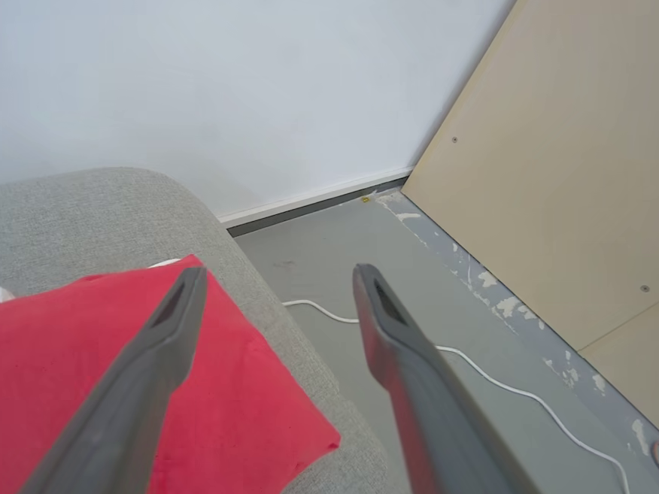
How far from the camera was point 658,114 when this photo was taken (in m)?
0.674

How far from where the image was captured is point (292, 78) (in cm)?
58.8

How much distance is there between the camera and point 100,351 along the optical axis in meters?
0.164

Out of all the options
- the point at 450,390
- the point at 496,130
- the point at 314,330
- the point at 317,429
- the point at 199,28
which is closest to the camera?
the point at 450,390

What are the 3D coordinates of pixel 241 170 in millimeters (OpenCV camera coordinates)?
(-157, -136, 651)

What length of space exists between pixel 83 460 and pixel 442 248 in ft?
3.378

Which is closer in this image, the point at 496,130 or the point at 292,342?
the point at 292,342

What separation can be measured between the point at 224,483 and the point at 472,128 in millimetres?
934

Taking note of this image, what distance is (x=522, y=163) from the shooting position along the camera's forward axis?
86.1cm

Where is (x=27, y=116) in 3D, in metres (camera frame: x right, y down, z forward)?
(-0.333, -0.146, 0.379)

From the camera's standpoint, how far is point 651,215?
0.724 meters

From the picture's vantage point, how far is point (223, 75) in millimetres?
508

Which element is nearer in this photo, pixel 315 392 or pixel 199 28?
pixel 315 392

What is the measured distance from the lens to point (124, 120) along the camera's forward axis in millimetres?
456

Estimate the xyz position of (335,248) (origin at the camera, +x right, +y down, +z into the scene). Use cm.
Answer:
(1.4, 0.4, 89.4)

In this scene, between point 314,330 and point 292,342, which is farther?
point 314,330

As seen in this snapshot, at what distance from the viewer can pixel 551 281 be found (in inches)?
35.23

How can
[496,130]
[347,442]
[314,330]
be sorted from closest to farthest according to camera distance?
[347,442], [314,330], [496,130]

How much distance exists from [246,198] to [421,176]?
0.556 m

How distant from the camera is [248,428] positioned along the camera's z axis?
0.603ft

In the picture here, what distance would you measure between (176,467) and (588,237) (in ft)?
2.939

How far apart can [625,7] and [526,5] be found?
16.8 centimetres

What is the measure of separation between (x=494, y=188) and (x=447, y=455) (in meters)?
0.955
